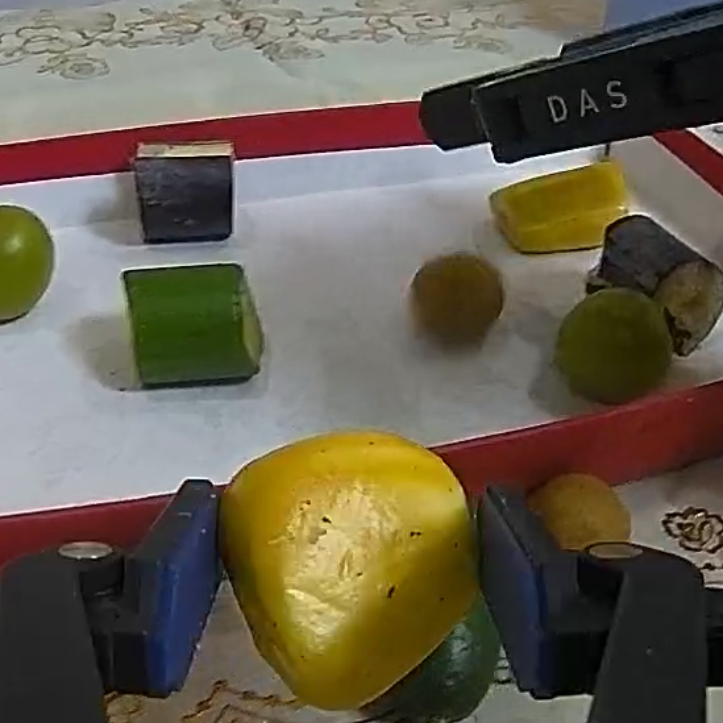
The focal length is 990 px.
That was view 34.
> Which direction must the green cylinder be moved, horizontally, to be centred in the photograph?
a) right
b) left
a
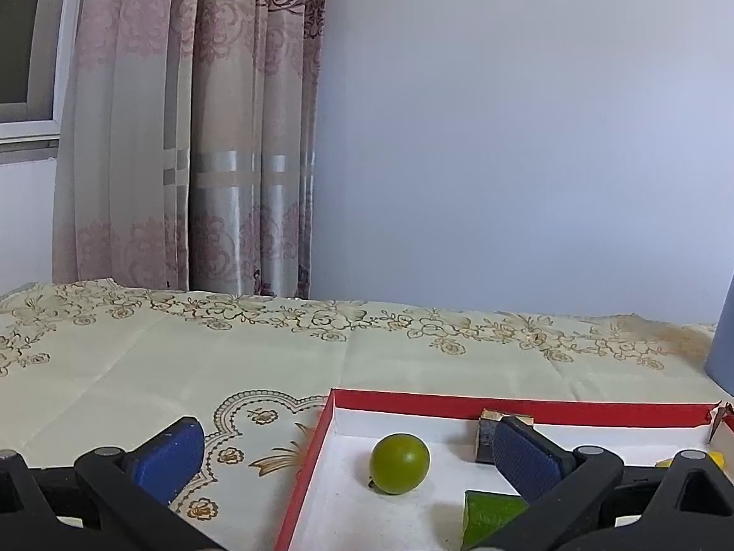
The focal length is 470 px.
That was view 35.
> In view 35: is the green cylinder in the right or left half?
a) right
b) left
a
